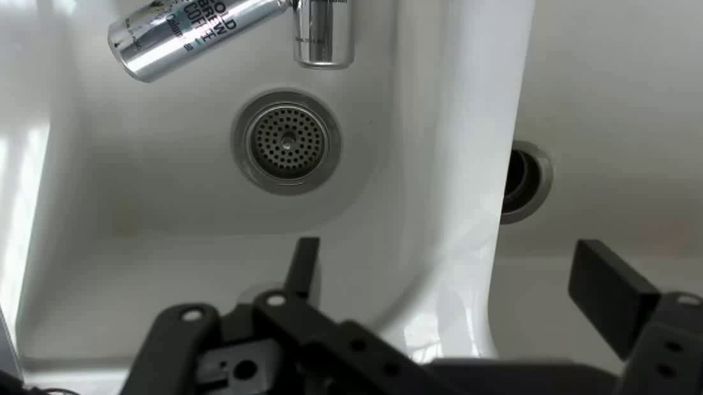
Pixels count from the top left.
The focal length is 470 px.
Prompt: Need depth of pixel 677,167 from the camera. Measure in m. Number only.
Response: 0.596

Prompt: What's the distance to pixel 182,366 from the camera position in m? Number only.
Response: 0.091

Prompt: Which is closer to the camera if you compare pixel 545,120 and pixel 439,202?
Response: pixel 439,202

Prompt: In this picture, how far from the camera is pixel 295,157 in m? Number only.
Response: 0.519

Prompt: depth check: pixel 470,281 beyond pixel 612,139? Answer yes or no.
Response: No

Prompt: How far is pixel 470,281 from pixel 612,139 in m? Number only.
Response: 0.354

